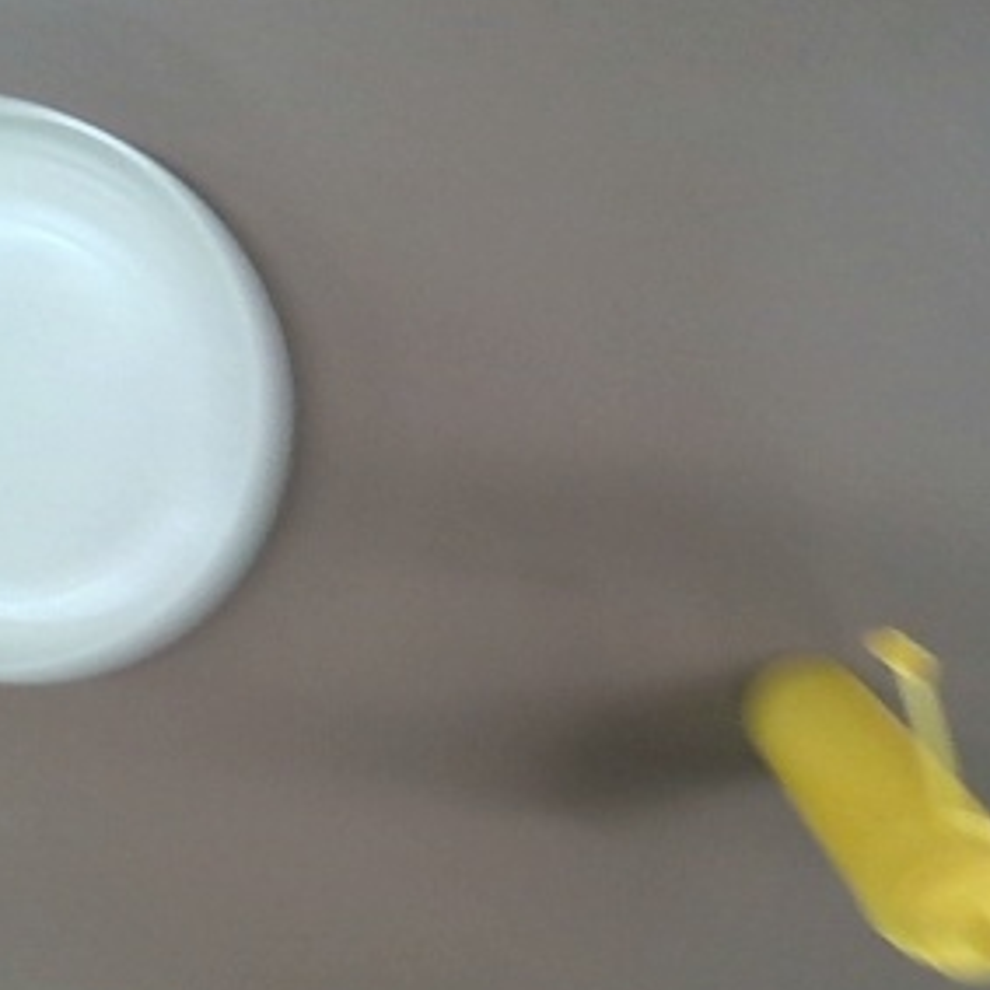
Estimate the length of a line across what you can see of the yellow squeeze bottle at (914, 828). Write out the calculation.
True span ≈ 4.7 cm
Edge pixels: (837, 869), (977, 797)
Span in the image = √((977 - 837)² + (869 - 797)²) = 157 px
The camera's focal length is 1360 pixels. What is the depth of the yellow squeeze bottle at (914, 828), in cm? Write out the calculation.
Distance = focal length × true span / span in the image = 1360 × 4.7 / 157 = 40.7 cm
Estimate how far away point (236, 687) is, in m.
0.520
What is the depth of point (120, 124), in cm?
46.0
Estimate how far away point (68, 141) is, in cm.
44.3
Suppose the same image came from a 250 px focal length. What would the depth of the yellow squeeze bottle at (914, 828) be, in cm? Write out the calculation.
Distance = focal length × true span / span in the image = 250 × 4.7 / 157 = 7.5 cm
